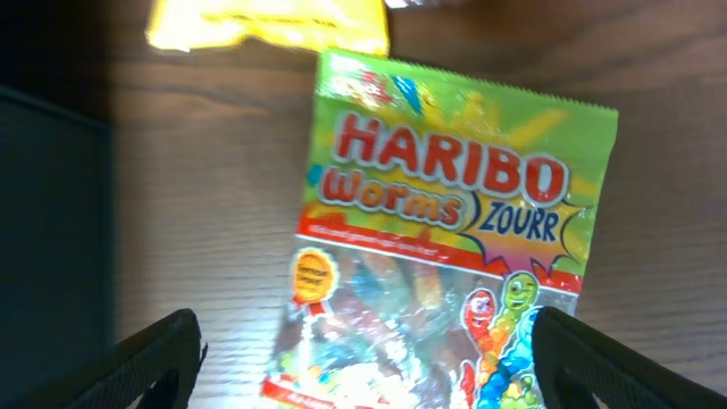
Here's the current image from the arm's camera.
Point [72, 303] closer than 3 inches to the lens?
no
How much distance separates the camera from point [553, 147]? Don't use digits.
seven inches
From where this photo was taken, how far away is point [577, 123]? Don't use digits.
seven inches
